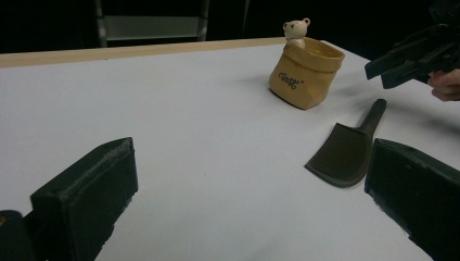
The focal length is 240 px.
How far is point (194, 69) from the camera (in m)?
0.369
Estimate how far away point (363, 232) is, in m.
0.190
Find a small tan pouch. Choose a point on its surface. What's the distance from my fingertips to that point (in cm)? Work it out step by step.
Where the fingertips would meet: at (250, 146), depth ≈ 11.4 cm
Small tan pouch: at (307, 67), depth ≈ 29.6 cm
Forward = object depth - fingertip depth = 29.6 - 11.4 = 18.2 cm
Right of the fingertips ≈ 8.8 cm
Down from the fingertips ≈ -8.6 cm
Total distance = √(forward² + right² + down²) = √(18.2² + 8.8² + (-8.6)²) = 22.0 cm
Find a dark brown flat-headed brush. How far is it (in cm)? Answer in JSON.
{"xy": [339, 162], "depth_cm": 24.4}
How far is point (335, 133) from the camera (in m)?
0.285
